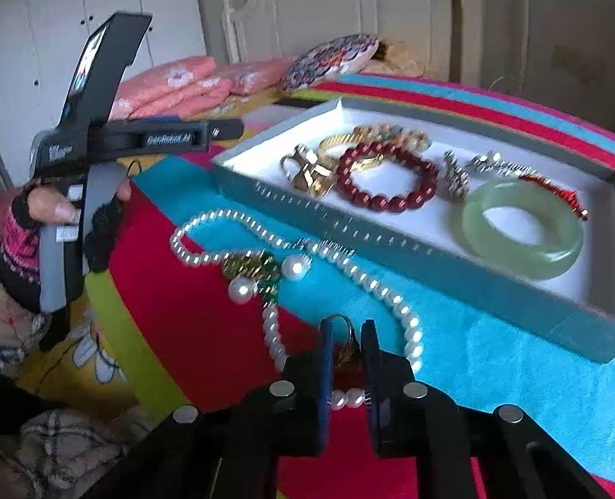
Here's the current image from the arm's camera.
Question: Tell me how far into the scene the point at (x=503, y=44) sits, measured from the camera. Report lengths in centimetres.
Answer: Depth: 73.9 cm.

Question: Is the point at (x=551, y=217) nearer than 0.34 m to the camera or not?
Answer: yep

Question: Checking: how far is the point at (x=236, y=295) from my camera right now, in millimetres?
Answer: 158 mm.

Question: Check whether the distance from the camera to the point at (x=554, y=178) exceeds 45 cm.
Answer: nope

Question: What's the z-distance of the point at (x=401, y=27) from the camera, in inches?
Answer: Approximately 37.7 in.

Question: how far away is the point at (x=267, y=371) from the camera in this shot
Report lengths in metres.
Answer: I'd say 0.130 m.

